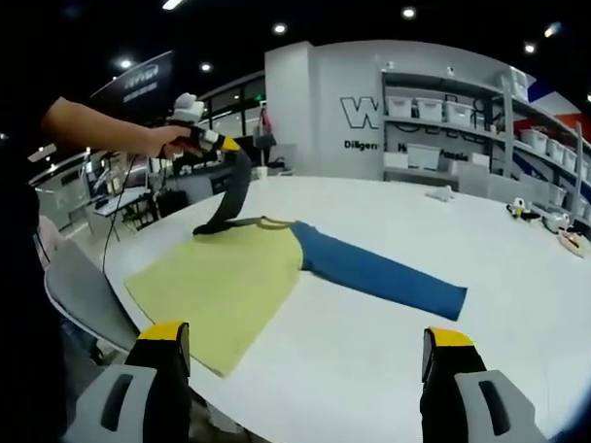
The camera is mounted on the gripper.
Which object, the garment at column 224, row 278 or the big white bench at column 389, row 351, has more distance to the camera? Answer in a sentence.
Between the garment at column 224, row 278 and the big white bench at column 389, row 351, the object deeper in the scene is the garment.
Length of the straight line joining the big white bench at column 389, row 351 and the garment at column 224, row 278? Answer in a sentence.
The actual distance between the big white bench at column 389, row 351 and the garment at column 224, row 278 is close to 30.7cm.
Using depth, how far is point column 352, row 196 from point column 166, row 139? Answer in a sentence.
The direct distance between point column 352, row 196 and point column 166, row 139 works out to 69.0cm.
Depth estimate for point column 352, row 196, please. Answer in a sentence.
The camera sees point column 352, row 196 at a depth of 81.6cm.
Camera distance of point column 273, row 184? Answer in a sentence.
The range from the camera to point column 273, row 184 is 115.9cm.
